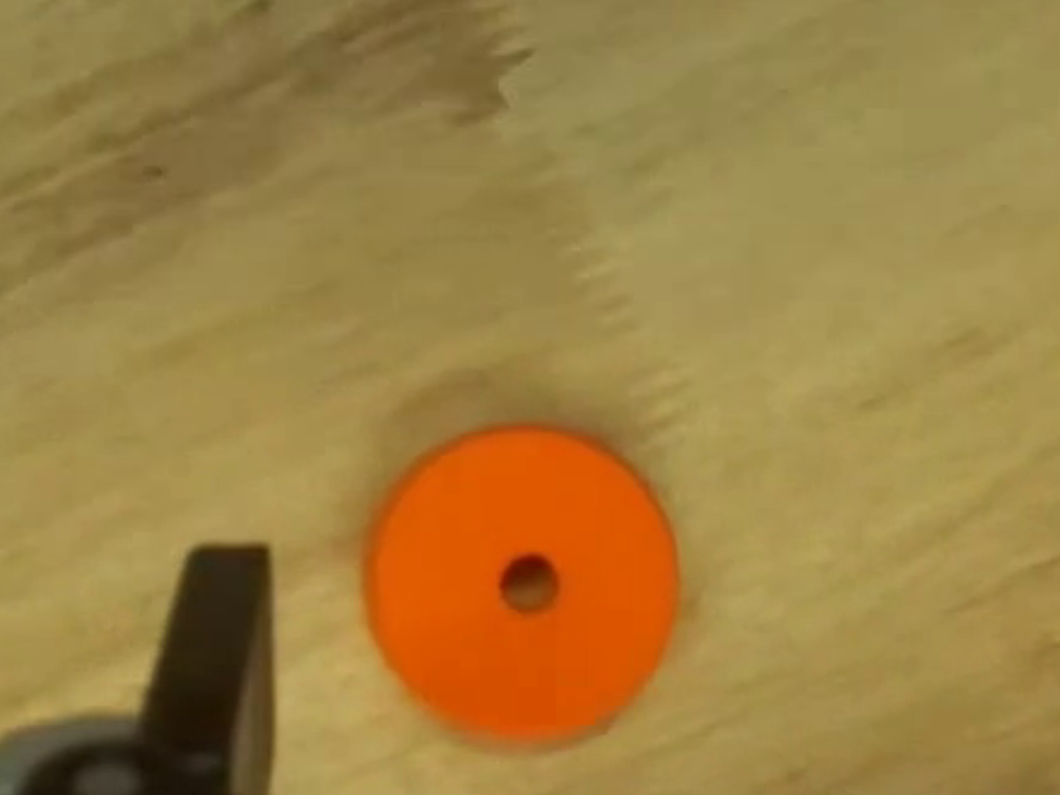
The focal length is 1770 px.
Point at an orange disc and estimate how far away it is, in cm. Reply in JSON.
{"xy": [526, 557], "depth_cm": 21.1}
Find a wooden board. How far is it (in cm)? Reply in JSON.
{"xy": [1049, 39], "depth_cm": 22.2}
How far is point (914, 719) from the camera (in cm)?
21.8
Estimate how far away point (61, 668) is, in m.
0.210
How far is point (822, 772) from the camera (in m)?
0.216
